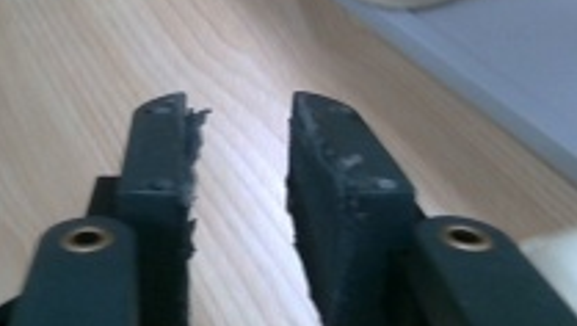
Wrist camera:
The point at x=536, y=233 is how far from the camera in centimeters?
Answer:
about 21.8 centimetres
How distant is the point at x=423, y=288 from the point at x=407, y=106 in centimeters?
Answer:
about 18.0 centimetres
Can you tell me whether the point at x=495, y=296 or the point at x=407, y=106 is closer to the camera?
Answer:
the point at x=495, y=296
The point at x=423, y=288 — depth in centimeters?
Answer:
about 7.3 centimetres
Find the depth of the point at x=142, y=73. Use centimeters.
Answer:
about 26.3 centimetres
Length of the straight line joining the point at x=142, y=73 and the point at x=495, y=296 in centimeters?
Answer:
about 22.2 centimetres
